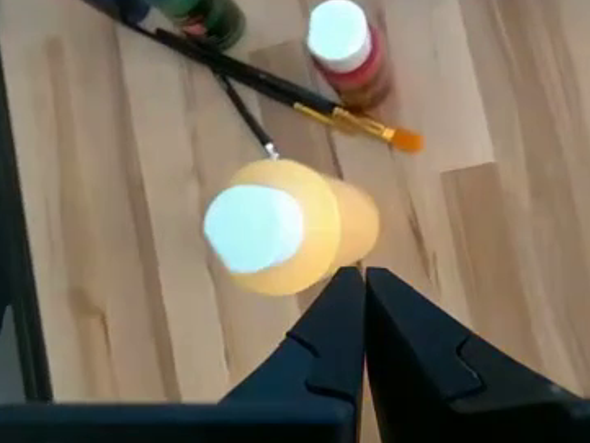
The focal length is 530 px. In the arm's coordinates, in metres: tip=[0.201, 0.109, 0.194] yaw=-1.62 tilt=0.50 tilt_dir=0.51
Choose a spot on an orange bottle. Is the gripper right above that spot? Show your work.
Orange bottle: pixel (296, 232)
Going straight down, the gripper lands at: (437, 248)
Offset right in the picture ~ -0.034 m
Offset up in the picture ~ 0.010 m
Picture right, in the arm's axes = (cos(yaw), sin(yaw)) = (cos(-1.62), sin(-1.62)) = (-0.049, -0.999)
Picture up, in the arm's axes = (-sin(yaw), cos(yaw)) = (0.999, -0.049)
Move = offset right * picture right + offset up * picture up = -0.034 * (-0.049, -0.999) + 0.010 * (0.999, -0.049) = (0.012, 0.033) m
Goal = tip + move = (0.201, 0.109) + (0.012, 0.033) = (0.213, 0.142) m
Length of the move = sqrt(0.012**2 + 0.033**2) = 0.035 m
Lined up (within 0.02 m)? 0.035 >= 0.02, so no
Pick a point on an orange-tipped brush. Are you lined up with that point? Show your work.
Orange-tipped brush: pixel (326, 110)
Going straight down, the gripper lands at: (437, 248)
Offset right in the picture ~ -0.065 m
Offset up in the picture ~ 0.083 m
Picture right, in the arm's axes = (cos(yaw), sin(yaw)) = (cos(-1.62), sin(-1.62)) = (-0.049, -0.999)
Picture up, in the arm's axes = (-sin(yaw), cos(yaw)) = (0.999, -0.049)
Move = offset right * picture right + offset up * picture up = -0.065 * (-0.049, -0.999) + 0.083 * (0.999, -0.049) = (0.086, 0.061) m
Goal = tip + move = (0.201, 0.109) + (0.086, 0.061) = (0.287, 0.170) m
Length of the move = sqrt(0.086**2 + 0.061**2) = 0.105 m
Lined up (within 0.02 m)? 0.105 >= 0.02, so no
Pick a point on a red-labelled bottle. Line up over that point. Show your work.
Red-labelled bottle: pixel (350, 51)
Going straight down, the gripper lands at: (437, 248)
Offset right in the picture ~ -0.028 m
Offset up in the picture ~ 0.087 m
Picture right, in the arm's axes = (cos(yaw), sin(yaw)) = (cos(-1.62), sin(-1.62)) = (-0.049, -0.999)
Picture up, in the arm's axes = (-sin(yaw), cos(yaw)) = (0.999, -0.049)
Move = offset right * picture right + offset up * picture up = -0.028 * (-0.049, -0.999) + 0.087 * (0.999, -0.049) = (0.088, 0.024) m
Goal = tip + move = (0.201, 0.109) + (0.088, 0.024) = (0.289, 0.133) m
Length of the move = sqrt(0.088**2 + 0.024**2) = 0.091 m
Lined up to begin with (within 0.02 m)? 0.091 >= 0.02, so no
